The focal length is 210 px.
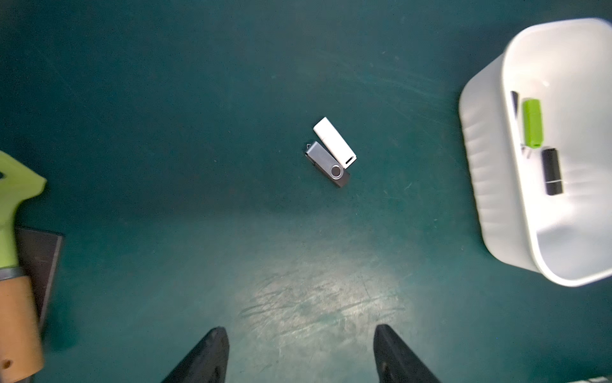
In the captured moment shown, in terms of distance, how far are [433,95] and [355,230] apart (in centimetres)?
18.4

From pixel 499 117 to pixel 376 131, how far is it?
0.374ft

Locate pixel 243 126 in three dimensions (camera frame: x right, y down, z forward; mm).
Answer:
(-65, -74, 231)

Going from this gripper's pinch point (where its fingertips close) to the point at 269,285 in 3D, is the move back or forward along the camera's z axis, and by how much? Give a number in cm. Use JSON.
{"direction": "forward", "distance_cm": 13.9}

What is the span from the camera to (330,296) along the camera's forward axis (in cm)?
24.3

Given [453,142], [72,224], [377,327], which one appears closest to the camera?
[377,327]

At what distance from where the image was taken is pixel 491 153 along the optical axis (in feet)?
0.74

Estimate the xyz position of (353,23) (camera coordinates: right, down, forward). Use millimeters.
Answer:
(59, -193, 251)

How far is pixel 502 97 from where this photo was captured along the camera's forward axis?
0.20m

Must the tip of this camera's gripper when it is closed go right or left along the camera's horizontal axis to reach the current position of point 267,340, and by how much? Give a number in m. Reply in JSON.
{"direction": "left", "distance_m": 0.040}

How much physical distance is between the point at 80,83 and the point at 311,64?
0.23 meters

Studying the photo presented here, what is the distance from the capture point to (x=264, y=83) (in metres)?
0.23

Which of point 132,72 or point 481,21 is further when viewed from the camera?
point 481,21

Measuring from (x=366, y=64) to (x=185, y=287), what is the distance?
307 mm

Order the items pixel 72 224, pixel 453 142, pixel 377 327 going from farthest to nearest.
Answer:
1. pixel 453 142
2. pixel 72 224
3. pixel 377 327

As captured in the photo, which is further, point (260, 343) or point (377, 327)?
point (260, 343)

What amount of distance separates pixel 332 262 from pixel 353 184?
87mm

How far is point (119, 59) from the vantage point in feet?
0.71

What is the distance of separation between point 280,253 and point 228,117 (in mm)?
148

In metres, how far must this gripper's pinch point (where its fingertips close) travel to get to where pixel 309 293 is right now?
0.15

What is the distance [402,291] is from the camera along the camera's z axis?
0.839 ft

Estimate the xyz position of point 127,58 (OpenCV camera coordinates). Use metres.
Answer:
(-0.178, -0.133, 0.216)

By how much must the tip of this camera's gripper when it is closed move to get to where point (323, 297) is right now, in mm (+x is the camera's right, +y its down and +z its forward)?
(22, 53, 147)

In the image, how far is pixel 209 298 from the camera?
0.23 m

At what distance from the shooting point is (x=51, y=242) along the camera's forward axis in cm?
20.4

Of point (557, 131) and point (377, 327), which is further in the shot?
point (557, 131)

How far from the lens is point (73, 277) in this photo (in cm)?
20.8
